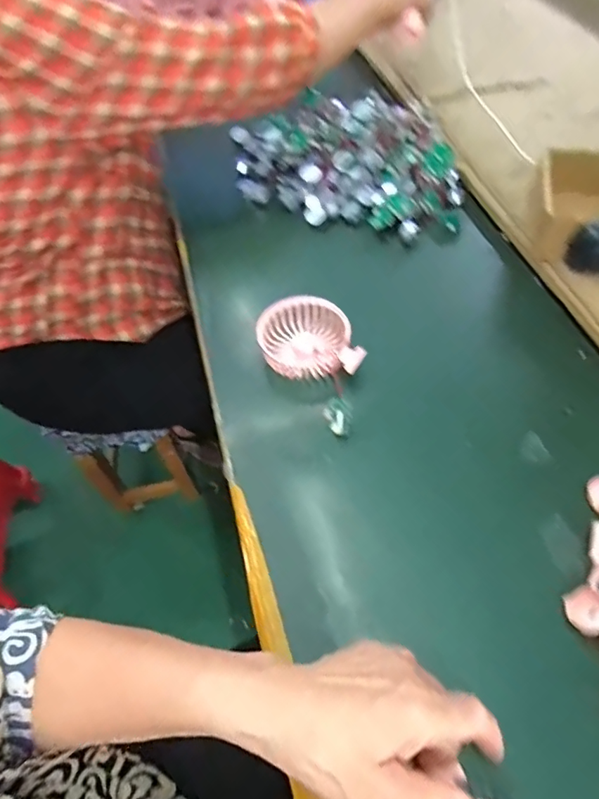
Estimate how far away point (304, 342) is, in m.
0.49
